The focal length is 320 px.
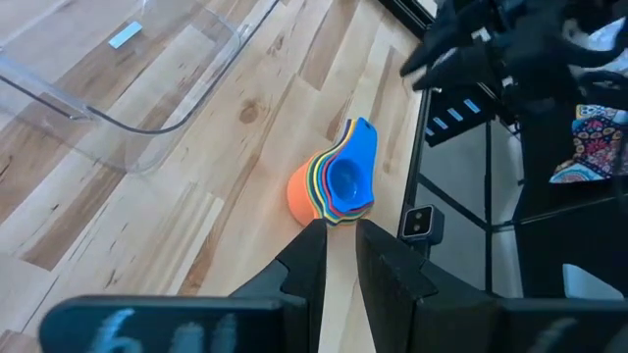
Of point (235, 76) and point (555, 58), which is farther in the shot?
point (235, 76)

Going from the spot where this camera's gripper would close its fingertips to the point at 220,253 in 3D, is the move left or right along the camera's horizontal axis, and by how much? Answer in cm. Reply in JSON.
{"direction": "left", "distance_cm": 10.1}

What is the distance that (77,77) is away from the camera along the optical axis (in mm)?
280

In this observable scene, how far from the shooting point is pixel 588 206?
186.9cm

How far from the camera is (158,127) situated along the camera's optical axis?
30.6 cm

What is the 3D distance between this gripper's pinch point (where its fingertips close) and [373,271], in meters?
0.03

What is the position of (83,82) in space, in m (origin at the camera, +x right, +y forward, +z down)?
(-0.209, 0.282, -0.087)

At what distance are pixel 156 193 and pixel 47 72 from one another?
0.449 feet

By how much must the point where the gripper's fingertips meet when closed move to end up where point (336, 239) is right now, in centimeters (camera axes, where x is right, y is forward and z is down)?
(1.3, 26.8, 5.3)

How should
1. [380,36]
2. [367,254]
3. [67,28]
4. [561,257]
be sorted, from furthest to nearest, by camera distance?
[561,257] > [380,36] > [67,28] > [367,254]

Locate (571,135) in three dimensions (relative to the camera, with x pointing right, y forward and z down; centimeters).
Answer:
(182.1, 224.1, -31.0)

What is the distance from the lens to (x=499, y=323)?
1.48 inches

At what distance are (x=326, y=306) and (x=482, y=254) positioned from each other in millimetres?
1911

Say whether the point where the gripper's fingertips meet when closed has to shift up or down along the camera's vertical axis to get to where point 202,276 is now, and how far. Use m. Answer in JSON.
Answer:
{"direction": "down", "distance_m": 0.068}

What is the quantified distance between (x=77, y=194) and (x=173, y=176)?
0.07 metres

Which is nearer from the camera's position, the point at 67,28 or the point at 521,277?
the point at 67,28

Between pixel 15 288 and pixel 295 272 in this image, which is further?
pixel 15 288

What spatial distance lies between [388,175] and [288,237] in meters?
0.19

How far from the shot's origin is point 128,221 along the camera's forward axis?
0.875 ft

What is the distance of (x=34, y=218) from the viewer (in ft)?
0.77

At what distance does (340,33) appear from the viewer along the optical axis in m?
0.51

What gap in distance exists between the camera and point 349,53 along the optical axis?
510mm

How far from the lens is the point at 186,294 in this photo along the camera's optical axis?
0.895ft

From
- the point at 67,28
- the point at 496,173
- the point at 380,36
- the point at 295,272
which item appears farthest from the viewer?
the point at 496,173

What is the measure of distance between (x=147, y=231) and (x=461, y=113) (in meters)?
0.72

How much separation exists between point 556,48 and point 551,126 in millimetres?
2820

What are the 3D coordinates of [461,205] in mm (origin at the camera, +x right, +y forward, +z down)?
(911, 1983, 164)
